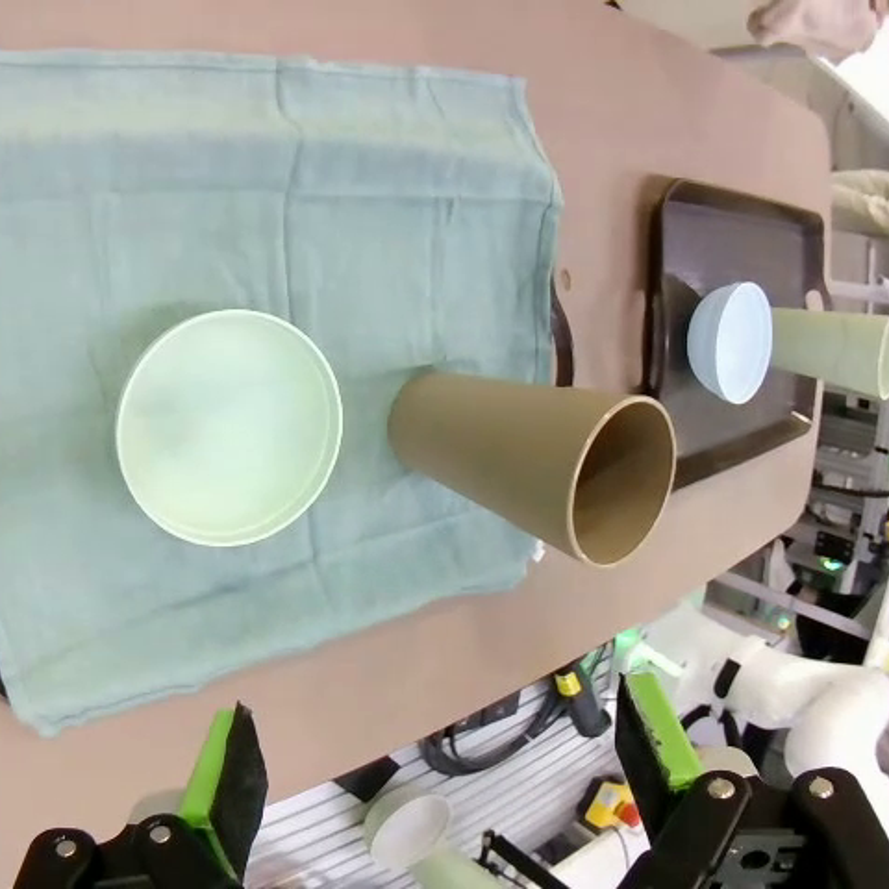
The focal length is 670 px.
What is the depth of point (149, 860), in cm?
8.7
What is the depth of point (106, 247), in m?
0.287
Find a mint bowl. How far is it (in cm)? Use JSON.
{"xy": [226, 426], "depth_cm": 34.2}
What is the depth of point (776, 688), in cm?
75.0
